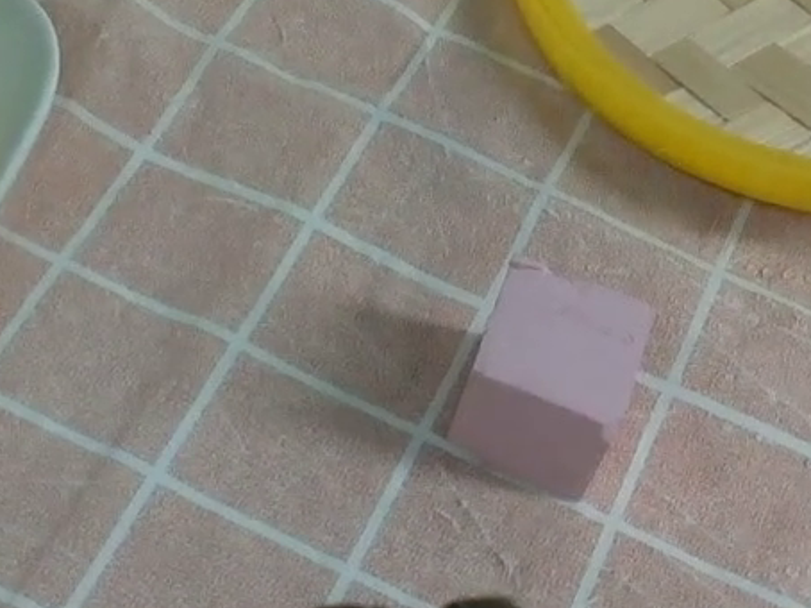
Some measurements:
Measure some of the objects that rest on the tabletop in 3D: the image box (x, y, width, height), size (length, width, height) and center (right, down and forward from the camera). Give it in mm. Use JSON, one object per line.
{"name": "pink block", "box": [448, 263, 206, 236], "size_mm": [37, 34, 35], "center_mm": [32, 20, 373]}

